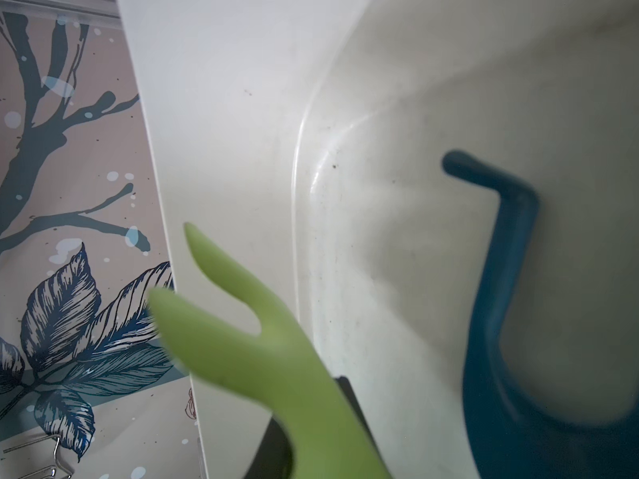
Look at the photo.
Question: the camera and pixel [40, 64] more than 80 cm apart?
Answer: no

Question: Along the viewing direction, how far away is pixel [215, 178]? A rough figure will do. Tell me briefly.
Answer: From where the picture was taken, pixel [215, 178] is about 13 cm away.

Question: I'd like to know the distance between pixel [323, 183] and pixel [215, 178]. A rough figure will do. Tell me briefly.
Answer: Measured point to point, pixel [323, 183] and pixel [215, 178] are 5 cm apart.

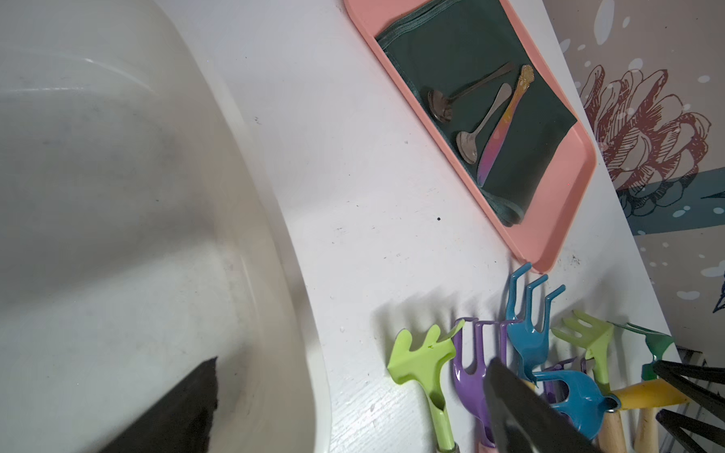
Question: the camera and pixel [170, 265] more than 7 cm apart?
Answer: yes

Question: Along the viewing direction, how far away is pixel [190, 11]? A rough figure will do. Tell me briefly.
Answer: From where the picture was taken, pixel [190, 11] is about 20 cm away.

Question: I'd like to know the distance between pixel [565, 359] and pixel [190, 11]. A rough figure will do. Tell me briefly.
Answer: Measured point to point, pixel [565, 359] and pixel [190, 11] are 51 cm apart.

